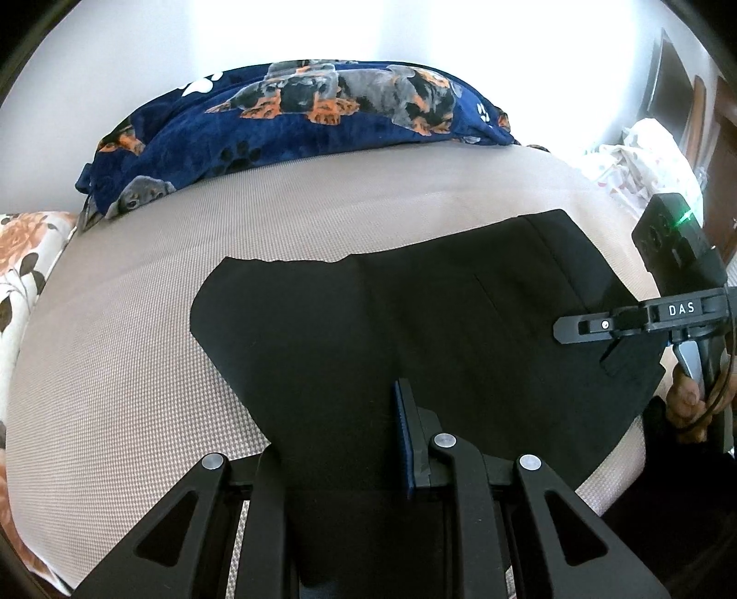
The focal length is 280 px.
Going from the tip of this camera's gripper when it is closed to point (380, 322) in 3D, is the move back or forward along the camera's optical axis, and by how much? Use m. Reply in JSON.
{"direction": "forward", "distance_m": 0.029}

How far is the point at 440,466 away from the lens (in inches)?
2.80

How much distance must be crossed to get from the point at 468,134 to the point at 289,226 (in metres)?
0.42

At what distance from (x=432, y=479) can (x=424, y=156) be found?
0.45 meters

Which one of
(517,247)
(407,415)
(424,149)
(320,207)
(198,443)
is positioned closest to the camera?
(407,415)

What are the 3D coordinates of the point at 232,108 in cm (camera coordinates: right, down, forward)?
(-19.4, -28.7, 28.9)

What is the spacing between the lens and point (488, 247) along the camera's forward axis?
20.4 centimetres

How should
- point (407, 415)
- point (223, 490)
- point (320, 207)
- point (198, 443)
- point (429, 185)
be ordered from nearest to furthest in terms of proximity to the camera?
point (223, 490) < point (407, 415) < point (198, 443) < point (320, 207) < point (429, 185)

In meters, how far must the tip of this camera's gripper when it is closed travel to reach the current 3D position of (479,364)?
0.07

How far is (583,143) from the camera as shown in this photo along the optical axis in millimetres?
652

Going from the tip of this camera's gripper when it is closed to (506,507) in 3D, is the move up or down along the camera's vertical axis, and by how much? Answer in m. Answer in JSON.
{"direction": "down", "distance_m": 0.021}

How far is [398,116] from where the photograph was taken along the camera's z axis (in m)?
0.37

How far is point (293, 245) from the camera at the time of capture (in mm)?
243

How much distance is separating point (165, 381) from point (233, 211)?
0.668 feet

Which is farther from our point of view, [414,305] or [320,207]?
[320,207]

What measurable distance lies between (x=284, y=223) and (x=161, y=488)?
9.92 inches

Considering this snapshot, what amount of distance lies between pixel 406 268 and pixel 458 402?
0.10 meters

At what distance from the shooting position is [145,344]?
170 millimetres

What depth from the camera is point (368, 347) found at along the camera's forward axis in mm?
146

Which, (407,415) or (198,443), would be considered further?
(198,443)

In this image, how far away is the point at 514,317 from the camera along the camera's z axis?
17.2 centimetres

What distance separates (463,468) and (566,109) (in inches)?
40.06

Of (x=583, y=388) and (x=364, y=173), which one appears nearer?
(x=583, y=388)

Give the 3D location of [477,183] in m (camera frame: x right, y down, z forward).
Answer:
(0.156, -0.185, 0.356)

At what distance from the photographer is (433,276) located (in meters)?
0.19

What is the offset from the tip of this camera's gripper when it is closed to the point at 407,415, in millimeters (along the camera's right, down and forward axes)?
(14, 2, -36)

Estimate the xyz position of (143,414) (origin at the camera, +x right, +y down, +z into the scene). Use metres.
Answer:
(-0.153, 0.070, 0.138)
